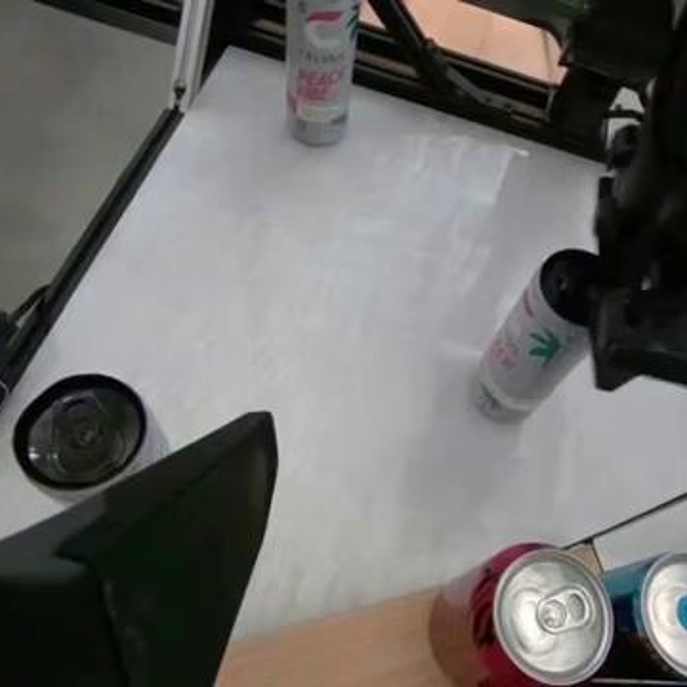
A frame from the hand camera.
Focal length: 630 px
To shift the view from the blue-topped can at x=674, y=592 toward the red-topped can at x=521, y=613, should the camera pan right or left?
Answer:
Left
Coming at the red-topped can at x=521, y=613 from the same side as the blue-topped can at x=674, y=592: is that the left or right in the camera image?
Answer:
Right
